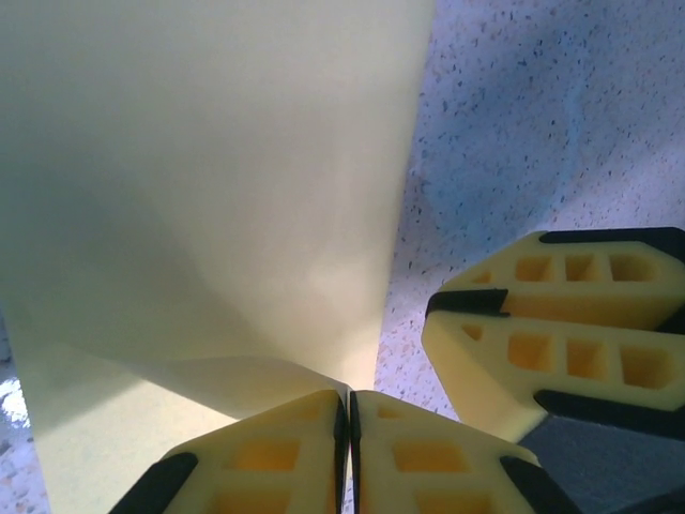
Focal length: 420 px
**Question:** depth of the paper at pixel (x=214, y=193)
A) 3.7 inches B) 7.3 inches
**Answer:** A) 3.7 inches

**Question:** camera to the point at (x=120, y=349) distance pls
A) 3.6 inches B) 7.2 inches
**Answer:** A) 3.6 inches

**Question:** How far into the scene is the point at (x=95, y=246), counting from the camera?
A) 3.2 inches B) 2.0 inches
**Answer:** A) 3.2 inches

